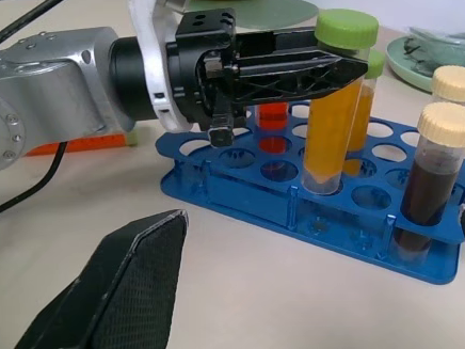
Input: To shove the green cap at (341, 29) toward the middle of the image, which side of it do you press on, right or left?
Output: right
Input: Is the green cap at (341, 29) neither right of the centre nor in the exact middle of the photo?
Output: no
